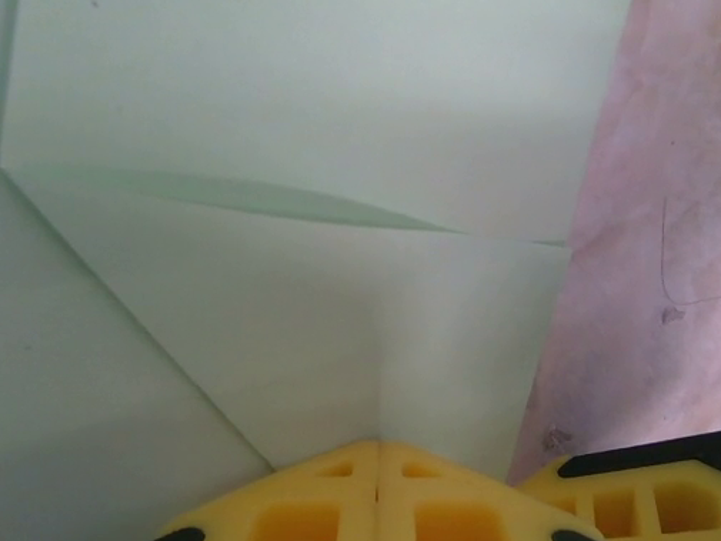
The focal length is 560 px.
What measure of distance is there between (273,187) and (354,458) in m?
0.042

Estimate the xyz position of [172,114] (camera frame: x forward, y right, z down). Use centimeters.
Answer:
(6.2, -2.1, -1.7)

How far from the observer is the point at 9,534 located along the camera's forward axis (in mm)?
63

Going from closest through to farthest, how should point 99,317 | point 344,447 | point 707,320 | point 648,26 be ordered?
point 99,317 → point 344,447 → point 648,26 → point 707,320

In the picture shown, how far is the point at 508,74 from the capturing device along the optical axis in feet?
0.298

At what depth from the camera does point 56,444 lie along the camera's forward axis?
6.3cm

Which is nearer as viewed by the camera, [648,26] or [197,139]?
[197,139]

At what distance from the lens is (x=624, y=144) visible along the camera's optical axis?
118 mm

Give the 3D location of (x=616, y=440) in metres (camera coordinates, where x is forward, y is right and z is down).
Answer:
(0.152, 0.070, 0.047)

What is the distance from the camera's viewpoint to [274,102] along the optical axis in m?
0.068

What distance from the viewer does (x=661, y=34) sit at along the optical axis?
0.116 m

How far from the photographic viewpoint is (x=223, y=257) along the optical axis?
0.068 m

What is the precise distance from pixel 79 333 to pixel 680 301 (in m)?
0.152

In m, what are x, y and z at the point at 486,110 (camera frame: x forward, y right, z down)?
(0.090, 0.020, -0.026)

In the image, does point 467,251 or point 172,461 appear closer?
point 172,461

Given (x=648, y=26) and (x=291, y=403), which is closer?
(x=291, y=403)

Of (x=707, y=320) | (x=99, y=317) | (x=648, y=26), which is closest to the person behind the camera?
(x=99, y=317)

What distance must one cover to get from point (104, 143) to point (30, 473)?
0.122 feet

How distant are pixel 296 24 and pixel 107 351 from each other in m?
0.044

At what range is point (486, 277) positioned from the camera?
0.323 feet

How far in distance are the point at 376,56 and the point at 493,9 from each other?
24 millimetres

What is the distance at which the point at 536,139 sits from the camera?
99mm

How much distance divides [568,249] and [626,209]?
23 mm
